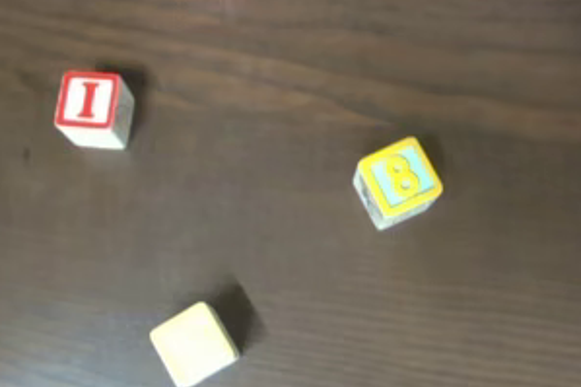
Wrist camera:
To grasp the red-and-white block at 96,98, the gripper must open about 3.7 cm.
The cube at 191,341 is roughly 3.2 cm across.
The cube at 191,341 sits 28.7 cm from the camera.
